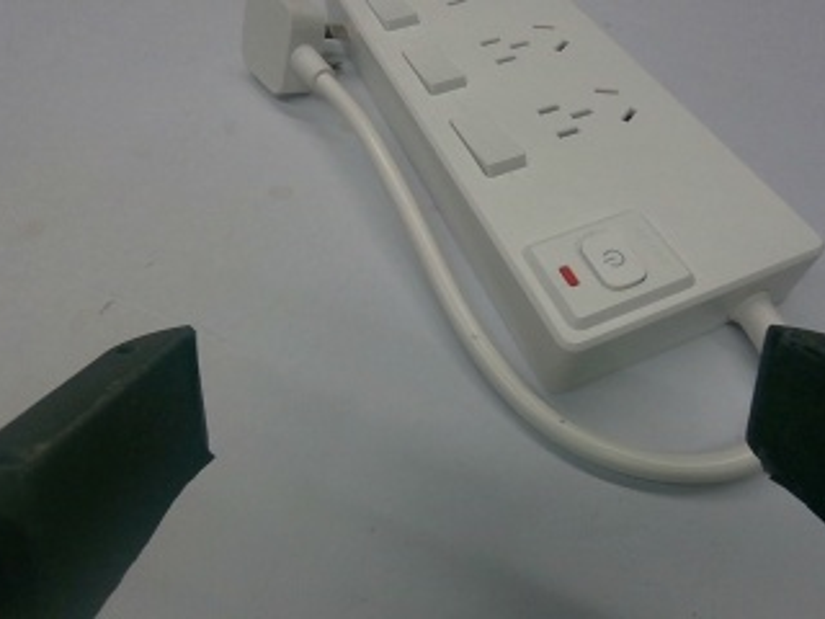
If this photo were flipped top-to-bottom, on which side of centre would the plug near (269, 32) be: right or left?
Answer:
left
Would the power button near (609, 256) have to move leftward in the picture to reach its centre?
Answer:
yes
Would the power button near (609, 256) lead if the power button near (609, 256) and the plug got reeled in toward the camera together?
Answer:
yes
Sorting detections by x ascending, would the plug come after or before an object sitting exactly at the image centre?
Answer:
before
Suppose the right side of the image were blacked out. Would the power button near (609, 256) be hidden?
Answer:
yes
